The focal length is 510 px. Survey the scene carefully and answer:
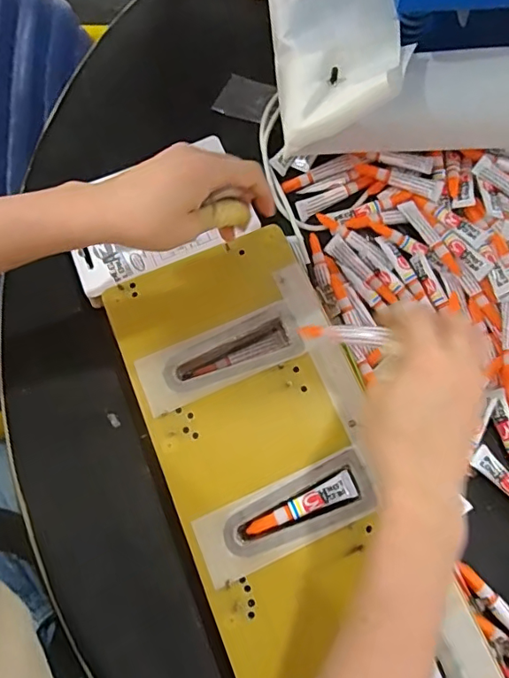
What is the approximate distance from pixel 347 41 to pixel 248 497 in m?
0.393

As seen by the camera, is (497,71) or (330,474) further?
(497,71)

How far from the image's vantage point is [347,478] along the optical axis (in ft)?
1.290

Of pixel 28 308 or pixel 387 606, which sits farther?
pixel 28 308

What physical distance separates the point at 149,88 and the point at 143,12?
94mm

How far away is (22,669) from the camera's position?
30.2 centimetres

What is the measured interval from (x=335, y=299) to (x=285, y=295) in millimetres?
48

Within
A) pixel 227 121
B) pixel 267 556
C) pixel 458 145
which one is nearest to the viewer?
pixel 267 556

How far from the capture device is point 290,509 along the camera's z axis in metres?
0.392

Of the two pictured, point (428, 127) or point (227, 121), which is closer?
point (428, 127)

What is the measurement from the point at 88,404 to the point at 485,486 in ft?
1.126

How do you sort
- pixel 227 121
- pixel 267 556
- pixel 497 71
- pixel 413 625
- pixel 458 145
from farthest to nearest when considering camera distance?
pixel 227 121
pixel 458 145
pixel 497 71
pixel 267 556
pixel 413 625

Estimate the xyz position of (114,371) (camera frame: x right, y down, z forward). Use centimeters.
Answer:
(-12.1, 2.7, 45.1)

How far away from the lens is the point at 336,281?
44.9cm

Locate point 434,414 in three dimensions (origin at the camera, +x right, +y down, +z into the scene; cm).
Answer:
(10.0, 4.2, 28.1)

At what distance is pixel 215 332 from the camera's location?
423 millimetres

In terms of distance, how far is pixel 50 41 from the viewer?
24.42 inches

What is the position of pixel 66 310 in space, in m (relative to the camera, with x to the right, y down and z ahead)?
(-0.170, -0.027, 0.470)

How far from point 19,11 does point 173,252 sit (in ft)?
1.280

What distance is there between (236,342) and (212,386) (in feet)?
0.143

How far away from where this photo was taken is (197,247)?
45.5cm

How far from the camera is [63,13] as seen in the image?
63.4 centimetres

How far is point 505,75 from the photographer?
1.428ft
